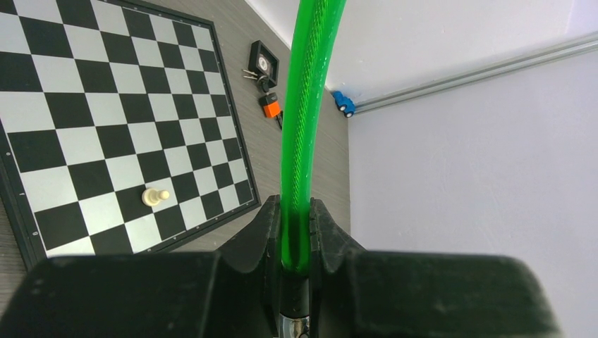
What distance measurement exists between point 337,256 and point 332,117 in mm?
844

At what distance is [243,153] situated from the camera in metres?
0.51

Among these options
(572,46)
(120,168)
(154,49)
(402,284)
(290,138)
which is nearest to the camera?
(402,284)

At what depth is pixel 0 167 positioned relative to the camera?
0.25 meters

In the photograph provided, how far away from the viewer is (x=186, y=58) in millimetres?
437

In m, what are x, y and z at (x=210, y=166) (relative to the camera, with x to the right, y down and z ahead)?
(-0.128, -0.005, 0.440)

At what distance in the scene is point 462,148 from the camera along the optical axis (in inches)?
32.05

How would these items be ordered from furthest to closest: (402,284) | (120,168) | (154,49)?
(154,49), (120,168), (402,284)

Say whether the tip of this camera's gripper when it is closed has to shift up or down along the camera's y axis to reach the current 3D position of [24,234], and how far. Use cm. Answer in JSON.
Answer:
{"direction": "down", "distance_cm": 3.6}

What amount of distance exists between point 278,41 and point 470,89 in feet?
1.82

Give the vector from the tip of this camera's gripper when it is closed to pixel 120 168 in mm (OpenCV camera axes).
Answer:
(-191, -20, 180)

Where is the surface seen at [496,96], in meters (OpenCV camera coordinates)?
(0.530, -0.198, 0.812)

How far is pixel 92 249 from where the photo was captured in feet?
0.96

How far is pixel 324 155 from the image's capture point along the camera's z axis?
81.3 cm

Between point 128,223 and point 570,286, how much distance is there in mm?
817

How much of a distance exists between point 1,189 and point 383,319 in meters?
0.33

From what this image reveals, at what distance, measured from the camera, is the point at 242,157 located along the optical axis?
503 millimetres

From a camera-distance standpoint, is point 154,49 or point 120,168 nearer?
point 120,168

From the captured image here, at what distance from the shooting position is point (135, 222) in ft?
1.09

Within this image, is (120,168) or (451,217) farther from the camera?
(451,217)

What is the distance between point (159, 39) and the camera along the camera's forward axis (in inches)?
15.82

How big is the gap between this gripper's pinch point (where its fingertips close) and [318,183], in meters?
0.61

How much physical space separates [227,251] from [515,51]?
0.96 m

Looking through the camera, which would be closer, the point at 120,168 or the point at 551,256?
the point at 120,168

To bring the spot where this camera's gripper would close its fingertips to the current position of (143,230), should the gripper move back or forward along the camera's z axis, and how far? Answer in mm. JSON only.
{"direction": "forward", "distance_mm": 191}

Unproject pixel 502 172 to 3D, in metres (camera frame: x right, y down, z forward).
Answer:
(0.502, 0.008, 0.747)

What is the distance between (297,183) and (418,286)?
0.273ft
